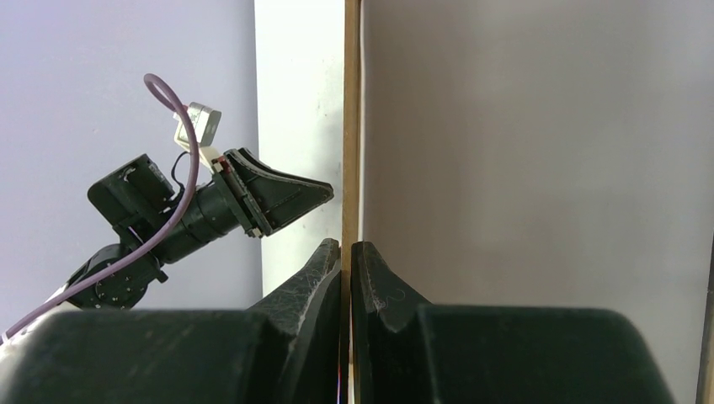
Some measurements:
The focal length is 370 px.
Can you tell how far the surface at x=301, y=210 is from the camera?
Answer: 411 millimetres
Which one is closer up, the surface at x=260, y=283 or the surface at x=428, y=26?
Answer: the surface at x=428, y=26
is the camera less than 100 millimetres away from the surface at x=684, y=227
Yes or no?
Answer: no
the depth at the surface at x=697, y=361?
Answer: 167 millimetres
Distance, the surface at x=508, y=293 to the surface at x=301, y=210?
Answer: 242 millimetres
the depth at the surface at x=161, y=297?
Answer: 711 millimetres
